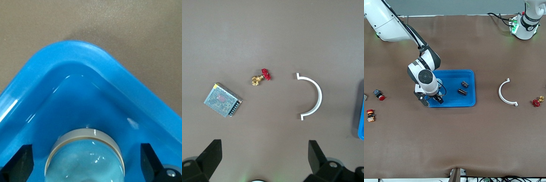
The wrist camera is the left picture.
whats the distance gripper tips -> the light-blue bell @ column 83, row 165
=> Around 0.040 metres, I'd say.
